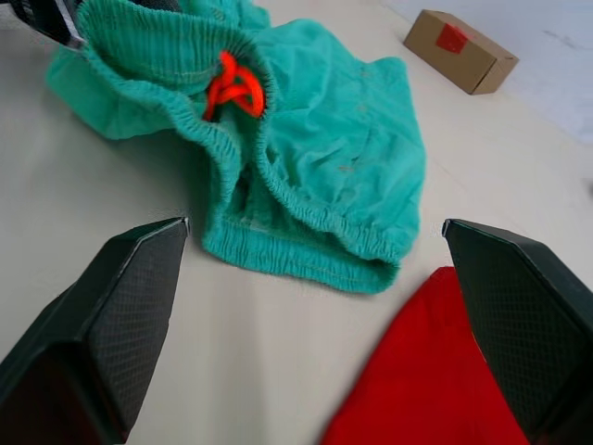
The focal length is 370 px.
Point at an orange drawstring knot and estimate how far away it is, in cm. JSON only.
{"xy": [236, 88], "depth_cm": 15.6}
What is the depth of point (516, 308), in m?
0.07
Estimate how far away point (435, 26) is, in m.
0.56
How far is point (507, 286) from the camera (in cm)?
7.2
